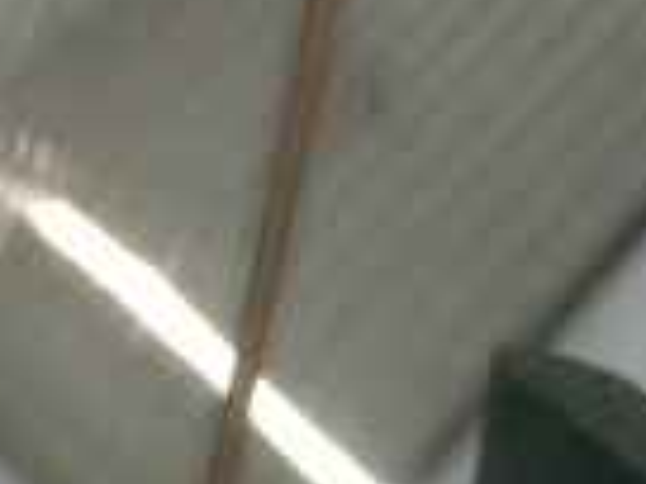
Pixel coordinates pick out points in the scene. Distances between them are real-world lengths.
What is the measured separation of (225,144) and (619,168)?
9.4 cm

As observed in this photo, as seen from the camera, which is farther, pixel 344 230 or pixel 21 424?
pixel 344 230

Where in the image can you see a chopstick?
(282, 220)

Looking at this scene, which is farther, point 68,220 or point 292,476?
point 68,220

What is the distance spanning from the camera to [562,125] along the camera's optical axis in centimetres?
27.6

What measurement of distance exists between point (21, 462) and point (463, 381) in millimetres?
102

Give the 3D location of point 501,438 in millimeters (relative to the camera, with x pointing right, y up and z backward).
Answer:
(15, -18, -97)

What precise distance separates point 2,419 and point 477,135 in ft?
0.45

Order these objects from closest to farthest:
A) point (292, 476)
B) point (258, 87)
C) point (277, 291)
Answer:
point (292, 476) < point (277, 291) < point (258, 87)

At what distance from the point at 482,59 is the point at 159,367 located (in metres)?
0.12

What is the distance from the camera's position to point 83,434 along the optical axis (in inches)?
9.06

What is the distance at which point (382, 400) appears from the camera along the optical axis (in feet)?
0.78

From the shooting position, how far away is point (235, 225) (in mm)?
257

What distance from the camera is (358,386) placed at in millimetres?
240

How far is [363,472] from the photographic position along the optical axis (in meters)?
0.23

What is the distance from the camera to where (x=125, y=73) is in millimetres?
276

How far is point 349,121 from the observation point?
273 millimetres

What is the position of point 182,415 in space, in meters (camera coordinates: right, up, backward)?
(-0.032, -0.040, -0.234)
